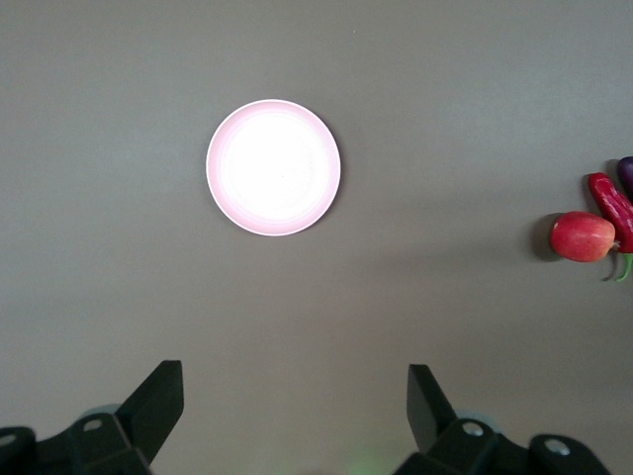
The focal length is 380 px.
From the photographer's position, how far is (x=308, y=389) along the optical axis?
0.647 meters

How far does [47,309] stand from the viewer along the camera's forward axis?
24.50 inches

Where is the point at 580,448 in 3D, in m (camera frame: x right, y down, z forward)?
(0.065, 0.052, 0.095)

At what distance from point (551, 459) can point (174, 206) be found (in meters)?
0.587

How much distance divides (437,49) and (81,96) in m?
0.533

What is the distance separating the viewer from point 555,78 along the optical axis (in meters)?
0.566

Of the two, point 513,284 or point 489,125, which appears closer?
point 489,125

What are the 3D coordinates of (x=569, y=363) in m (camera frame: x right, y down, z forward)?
(0.422, 0.206, 0.643)

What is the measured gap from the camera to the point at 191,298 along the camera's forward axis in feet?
2.035

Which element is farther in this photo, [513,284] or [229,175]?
[513,284]

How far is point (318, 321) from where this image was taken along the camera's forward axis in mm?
627

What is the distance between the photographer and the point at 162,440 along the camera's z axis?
131 mm

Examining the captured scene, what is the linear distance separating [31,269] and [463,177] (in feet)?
2.300

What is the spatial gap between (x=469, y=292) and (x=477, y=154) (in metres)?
0.218

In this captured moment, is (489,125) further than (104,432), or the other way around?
(489,125)

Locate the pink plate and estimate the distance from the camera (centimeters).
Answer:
(273, 167), 57.9 centimeters

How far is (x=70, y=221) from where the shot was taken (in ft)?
1.962

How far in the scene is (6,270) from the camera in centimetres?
61.1
